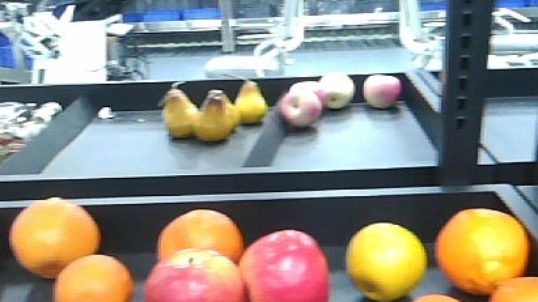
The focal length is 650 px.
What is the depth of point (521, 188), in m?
0.804
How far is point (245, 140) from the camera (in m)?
1.285
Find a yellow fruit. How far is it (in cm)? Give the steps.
Location: (386, 263)
Endpoints: (361, 229), (410, 291)
Size in pixels = sqrt((410 - 361)^2 + (291 - 229)^2) = 79 px
True size ≈ 8.4 cm
Distance from the camera = focal length * true size / size in pixels = 650 * 8.4 / 79 = 69.1 cm
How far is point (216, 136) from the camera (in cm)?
126.2
